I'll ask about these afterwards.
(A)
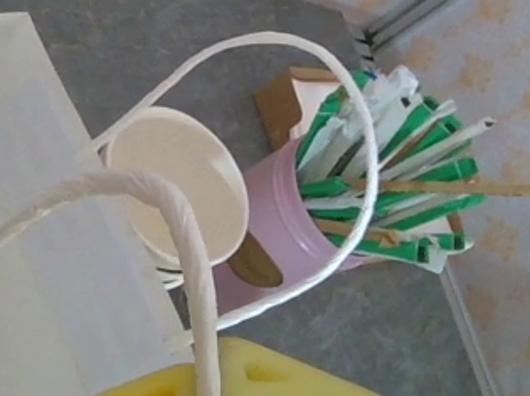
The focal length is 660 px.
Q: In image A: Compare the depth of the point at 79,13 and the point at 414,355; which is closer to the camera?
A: the point at 79,13
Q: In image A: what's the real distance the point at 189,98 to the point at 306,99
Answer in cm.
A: 13.2 centimetres
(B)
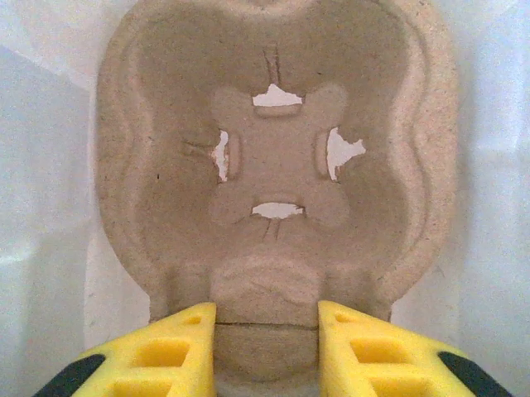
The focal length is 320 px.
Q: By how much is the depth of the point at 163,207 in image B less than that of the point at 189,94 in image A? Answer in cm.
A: 55.9 centimetres
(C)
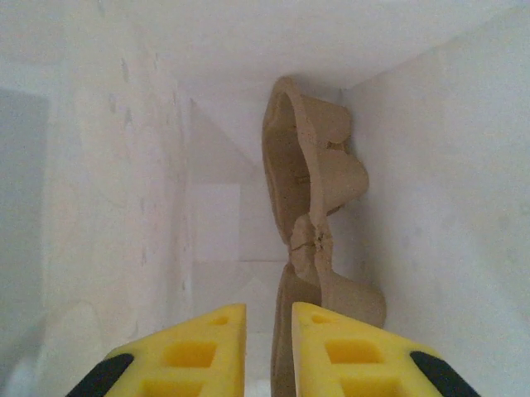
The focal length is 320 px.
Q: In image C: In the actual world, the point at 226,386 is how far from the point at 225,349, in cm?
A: 1.0 centimetres
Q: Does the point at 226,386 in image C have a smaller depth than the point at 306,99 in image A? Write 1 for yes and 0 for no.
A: 1
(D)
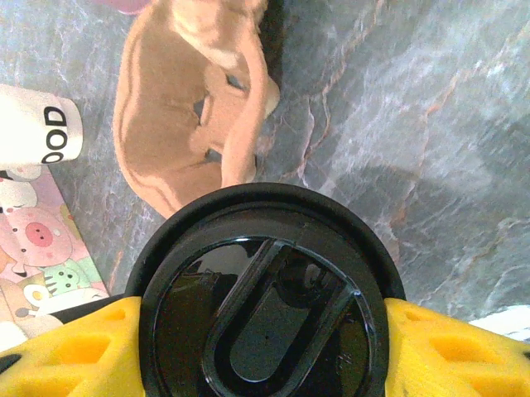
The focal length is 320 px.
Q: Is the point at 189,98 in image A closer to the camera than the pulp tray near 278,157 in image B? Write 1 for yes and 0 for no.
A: 0
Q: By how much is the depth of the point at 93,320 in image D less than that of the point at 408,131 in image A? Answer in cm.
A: 40.8 centimetres
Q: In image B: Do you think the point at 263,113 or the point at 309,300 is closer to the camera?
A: the point at 309,300
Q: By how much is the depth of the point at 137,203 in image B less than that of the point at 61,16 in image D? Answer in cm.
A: 21.3 centimetres
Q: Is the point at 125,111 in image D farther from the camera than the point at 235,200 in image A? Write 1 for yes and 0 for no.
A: 0
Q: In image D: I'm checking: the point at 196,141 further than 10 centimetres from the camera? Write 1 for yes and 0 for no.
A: 1
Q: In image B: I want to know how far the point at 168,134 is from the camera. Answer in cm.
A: 9.9 centimetres
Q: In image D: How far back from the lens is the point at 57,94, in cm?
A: 32.7 centimetres
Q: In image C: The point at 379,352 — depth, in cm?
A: 6.6 centimetres
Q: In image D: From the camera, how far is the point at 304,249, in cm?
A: 8.1 centimetres
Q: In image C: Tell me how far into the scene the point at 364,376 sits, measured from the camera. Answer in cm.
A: 5.8 centimetres
